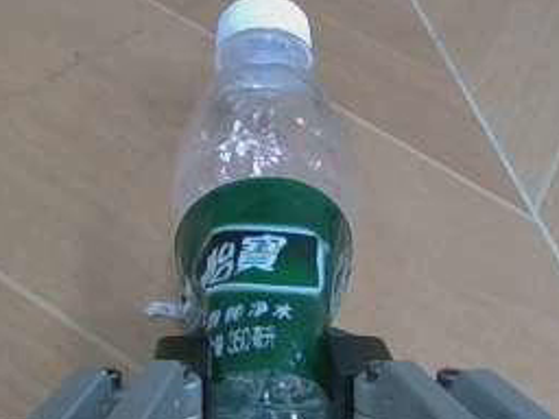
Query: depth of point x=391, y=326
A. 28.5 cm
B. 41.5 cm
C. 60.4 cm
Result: A.
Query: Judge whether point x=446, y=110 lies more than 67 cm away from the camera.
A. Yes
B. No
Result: B.
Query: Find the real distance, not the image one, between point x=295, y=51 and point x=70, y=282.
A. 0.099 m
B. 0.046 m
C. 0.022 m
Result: A.
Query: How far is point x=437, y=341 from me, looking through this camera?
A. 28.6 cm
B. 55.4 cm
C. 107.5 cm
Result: A.
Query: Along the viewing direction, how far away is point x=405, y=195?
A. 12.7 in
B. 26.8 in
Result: A.
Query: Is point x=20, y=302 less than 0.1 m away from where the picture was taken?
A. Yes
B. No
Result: B.
